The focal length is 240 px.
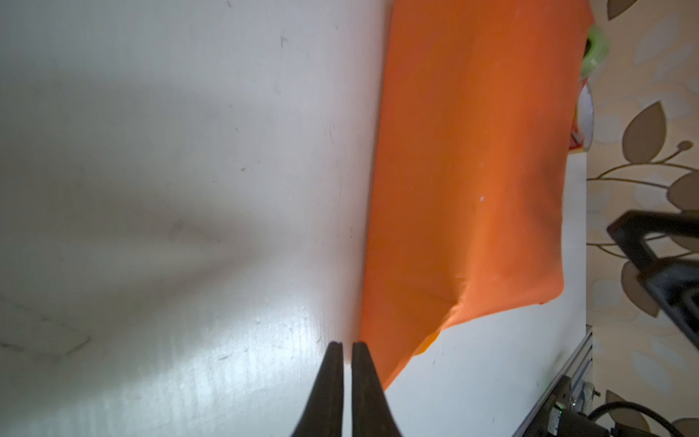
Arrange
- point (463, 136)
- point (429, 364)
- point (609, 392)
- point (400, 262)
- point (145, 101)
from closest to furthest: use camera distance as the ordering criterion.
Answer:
1. point (145, 101)
2. point (463, 136)
3. point (400, 262)
4. point (429, 364)
5. point (609, 392)

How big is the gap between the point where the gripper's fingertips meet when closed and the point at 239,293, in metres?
0.07

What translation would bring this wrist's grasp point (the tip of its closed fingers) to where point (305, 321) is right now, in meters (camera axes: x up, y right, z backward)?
(-0.009, -0.026, -0.058)

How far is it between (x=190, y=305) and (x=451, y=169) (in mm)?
149

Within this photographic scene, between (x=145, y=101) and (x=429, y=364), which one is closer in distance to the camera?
(x=145, y=101)

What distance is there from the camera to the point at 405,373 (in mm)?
204

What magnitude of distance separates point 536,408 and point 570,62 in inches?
17.77

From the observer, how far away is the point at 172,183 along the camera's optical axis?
0.369 ft

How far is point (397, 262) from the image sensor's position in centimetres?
15.3

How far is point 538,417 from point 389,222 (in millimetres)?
443

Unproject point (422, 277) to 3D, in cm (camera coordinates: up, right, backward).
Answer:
(-3.2, 4.3, -14.1)

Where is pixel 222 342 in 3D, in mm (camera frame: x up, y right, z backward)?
(-60, -65, -126)

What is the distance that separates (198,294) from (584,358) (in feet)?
2.58

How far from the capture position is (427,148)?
14.5 cm

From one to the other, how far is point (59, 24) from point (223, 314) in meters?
0.13

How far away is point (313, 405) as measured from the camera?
63 millimetres

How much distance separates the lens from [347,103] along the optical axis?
0.541 feet

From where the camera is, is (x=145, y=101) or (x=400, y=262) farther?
(x=400, y=262)

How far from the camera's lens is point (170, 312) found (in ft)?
0.37

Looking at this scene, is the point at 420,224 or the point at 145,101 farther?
the point at 420,224

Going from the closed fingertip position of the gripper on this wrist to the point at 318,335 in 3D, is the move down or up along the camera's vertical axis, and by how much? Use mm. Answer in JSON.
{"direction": "down", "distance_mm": 20}

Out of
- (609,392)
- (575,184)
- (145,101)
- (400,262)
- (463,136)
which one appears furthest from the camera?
(609,392)

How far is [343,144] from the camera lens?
0.16 meters

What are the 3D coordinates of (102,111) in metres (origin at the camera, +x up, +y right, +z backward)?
(0.040, -0.100, -0.099)

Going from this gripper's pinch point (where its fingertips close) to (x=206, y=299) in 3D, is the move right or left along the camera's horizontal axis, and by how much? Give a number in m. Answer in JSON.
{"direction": "left", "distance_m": 0.070}

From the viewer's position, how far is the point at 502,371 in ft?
1.01

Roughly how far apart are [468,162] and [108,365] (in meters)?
0.19
